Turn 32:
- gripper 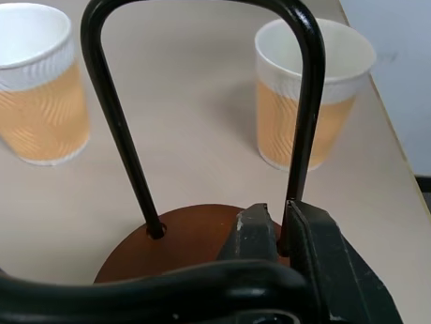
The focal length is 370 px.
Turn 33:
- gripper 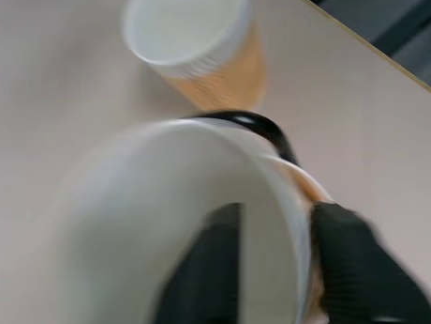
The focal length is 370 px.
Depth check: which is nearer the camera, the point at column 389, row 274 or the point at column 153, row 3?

The point at column 389, row 274 is closer.

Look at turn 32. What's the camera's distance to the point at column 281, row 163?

Roughly 26.4 cm.

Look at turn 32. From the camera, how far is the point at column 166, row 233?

I'd estimate 17.8 cm.

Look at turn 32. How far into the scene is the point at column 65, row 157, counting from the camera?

Depth: 27.2 cm.

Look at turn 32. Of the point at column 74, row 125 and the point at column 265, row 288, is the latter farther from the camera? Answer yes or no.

No

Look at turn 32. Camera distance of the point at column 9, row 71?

Its depth is about 20.4 cm.

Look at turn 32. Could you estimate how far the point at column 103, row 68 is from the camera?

It's roughly 10.5 cm from the lens.

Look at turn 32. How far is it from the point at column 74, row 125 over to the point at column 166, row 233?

Close to 12.3 cm.

